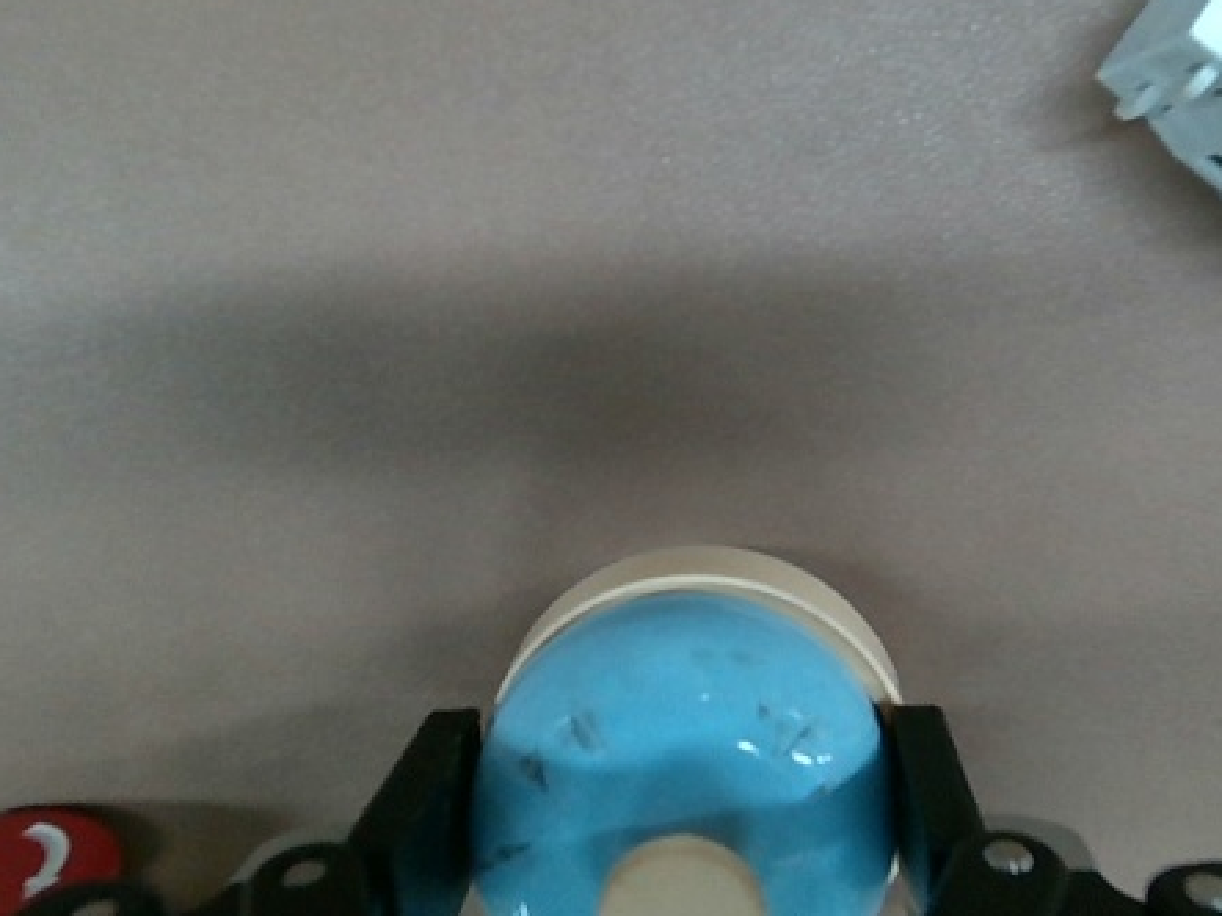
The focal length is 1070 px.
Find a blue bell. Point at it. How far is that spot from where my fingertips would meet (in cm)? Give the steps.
Where the fingertips would meet: pixel (683, 754), depth ~ 16.4 cm
Blue bell: pixel (682, 812), depth ~ 12.5 cm
Forward = object depth - fingertip depth = 12.5 - 16.4 = -3.9 cm
Right of the fingertips ~ 0.2 cm
Down from the fingertips ~ -0.7 cm
Straight-line distance = sqrt(forward**2 + right**2 + down**2) = sqrt((-3.9)**2 + 0.2**2 + (-0.7)**2) = 4.0 cm
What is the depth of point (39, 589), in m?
0.160
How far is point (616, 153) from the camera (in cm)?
15.2
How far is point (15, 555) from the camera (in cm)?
15.9
